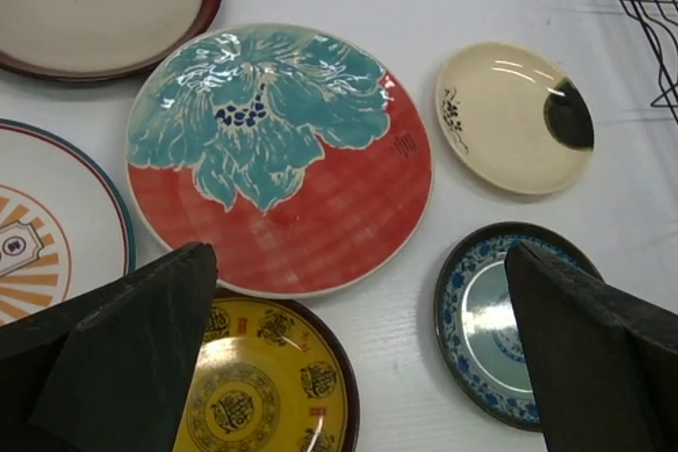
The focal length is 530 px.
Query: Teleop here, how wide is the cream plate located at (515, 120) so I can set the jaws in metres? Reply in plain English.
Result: My estimate is 0.149m.
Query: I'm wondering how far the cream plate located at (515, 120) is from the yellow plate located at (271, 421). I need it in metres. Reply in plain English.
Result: My estimate is 0.313m.
